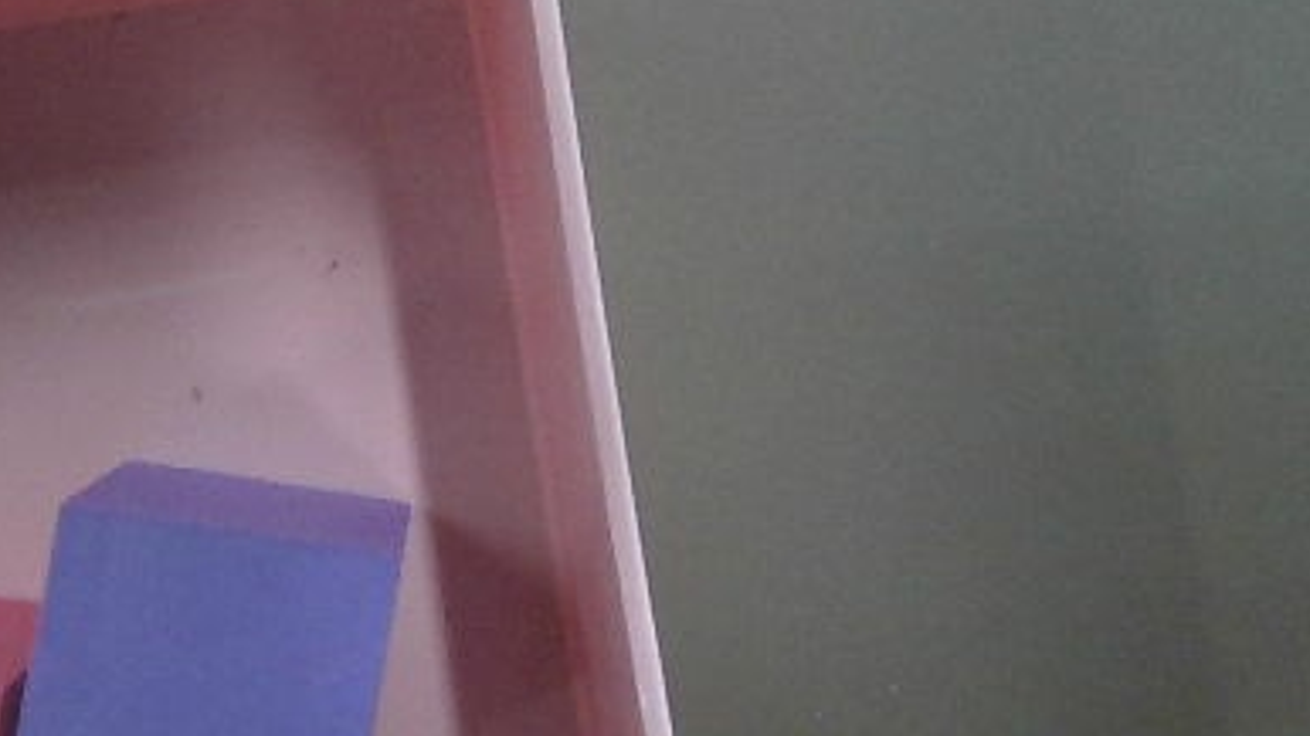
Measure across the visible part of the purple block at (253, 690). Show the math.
Actual span ≈ 5.9 cm
Edge pixels: (35, 654), (373, 710)
Span in the image = √((373 - 35)² + (710 - 654)²) = 343 px
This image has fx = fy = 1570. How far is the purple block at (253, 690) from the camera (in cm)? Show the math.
Distance = focal length · actual span / span in the image = 1570 · 5.9 / 343 = 27.0 cm
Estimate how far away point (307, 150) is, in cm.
34.2
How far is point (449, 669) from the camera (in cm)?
33.3
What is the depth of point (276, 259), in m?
0.34
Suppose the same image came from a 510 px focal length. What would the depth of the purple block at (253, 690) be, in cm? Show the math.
Distance = focal length · actual span / span in the image = 510 · 5.9 / 343 = 8.8 cm
